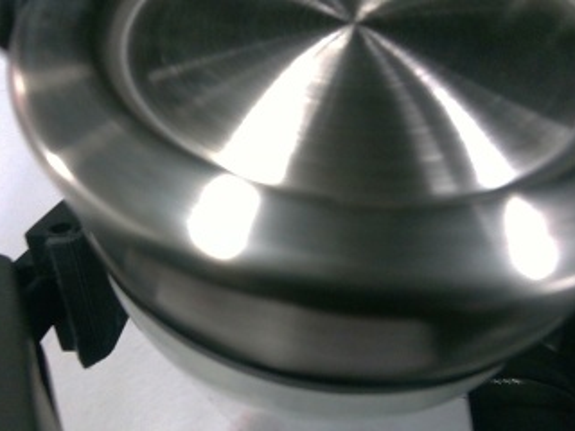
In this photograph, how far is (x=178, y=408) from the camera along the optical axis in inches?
6.82

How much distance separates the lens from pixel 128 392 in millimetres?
175

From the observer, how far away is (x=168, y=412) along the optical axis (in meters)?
0.172

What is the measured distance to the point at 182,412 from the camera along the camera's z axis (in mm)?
172

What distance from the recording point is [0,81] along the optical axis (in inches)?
10.98

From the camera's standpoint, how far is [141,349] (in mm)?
186
